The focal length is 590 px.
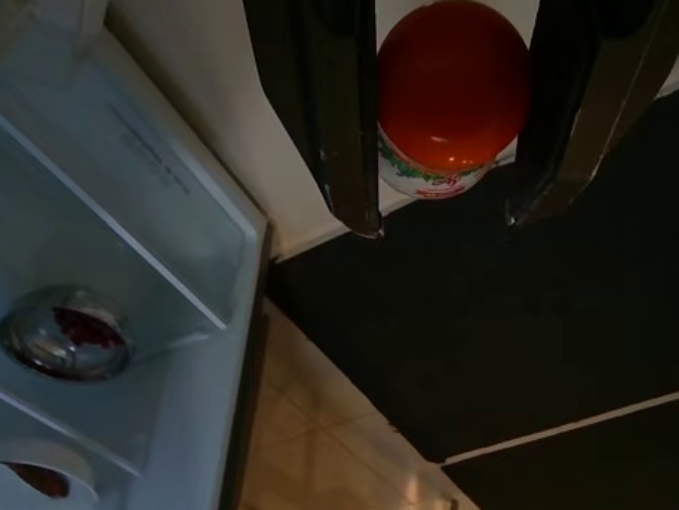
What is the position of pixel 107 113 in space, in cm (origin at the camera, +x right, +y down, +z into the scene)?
(-25.4, -15.5, 68.5)

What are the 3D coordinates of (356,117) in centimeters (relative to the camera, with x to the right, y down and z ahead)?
(0.2, -1.7, 7.7)

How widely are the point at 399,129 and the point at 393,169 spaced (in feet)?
0.04

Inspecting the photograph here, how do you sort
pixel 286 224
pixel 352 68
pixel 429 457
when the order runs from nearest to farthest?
pixel 352 68 → pixel 286 224 → pixel 429 457

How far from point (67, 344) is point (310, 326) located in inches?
17.69

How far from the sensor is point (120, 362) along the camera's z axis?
2.462 feet

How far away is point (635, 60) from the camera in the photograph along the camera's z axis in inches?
2.59

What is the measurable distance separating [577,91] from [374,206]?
0.04m

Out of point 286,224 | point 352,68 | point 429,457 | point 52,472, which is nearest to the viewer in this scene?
point 352,68

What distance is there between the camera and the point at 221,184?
0.82m

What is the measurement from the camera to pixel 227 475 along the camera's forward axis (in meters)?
0.63

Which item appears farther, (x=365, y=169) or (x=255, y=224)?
(x=255, y=224)

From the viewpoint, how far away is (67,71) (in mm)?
604

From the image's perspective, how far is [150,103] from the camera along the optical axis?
0.73 m

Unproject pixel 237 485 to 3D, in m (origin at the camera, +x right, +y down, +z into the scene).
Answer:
(-0.113, 0.257, 0.648)

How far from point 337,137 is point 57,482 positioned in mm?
716

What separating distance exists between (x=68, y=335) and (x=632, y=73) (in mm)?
752

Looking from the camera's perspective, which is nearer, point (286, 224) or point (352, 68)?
point (352, 68)

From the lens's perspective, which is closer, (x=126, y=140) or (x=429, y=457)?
(x=126, y=140)

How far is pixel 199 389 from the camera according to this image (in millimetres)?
710

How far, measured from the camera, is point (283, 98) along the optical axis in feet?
0.25

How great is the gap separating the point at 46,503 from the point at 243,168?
0.49 metres

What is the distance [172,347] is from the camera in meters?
0.78
